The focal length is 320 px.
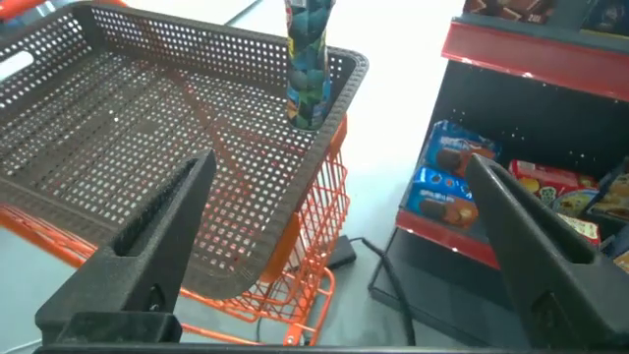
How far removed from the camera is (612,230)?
52.0 centimetres

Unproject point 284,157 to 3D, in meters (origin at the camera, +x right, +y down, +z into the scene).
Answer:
(-0.039, -0.031, 0.427)

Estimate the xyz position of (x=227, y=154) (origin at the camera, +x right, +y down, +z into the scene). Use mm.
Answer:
(-116, -36, 432)

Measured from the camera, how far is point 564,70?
0.356 metres

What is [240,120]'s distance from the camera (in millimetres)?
469

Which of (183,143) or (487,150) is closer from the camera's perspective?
(183,143)

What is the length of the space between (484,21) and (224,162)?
1.178ft

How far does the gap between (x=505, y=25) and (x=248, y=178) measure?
0.353m

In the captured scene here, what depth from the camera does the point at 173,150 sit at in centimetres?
43.7

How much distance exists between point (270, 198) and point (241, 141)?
105 mm

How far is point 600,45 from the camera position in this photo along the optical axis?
33.2 cm

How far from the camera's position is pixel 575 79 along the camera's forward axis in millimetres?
354

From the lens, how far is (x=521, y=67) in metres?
0.373

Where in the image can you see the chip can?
(309, 60)

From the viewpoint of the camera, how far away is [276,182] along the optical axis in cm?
40.5

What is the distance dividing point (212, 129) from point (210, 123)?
14 mm
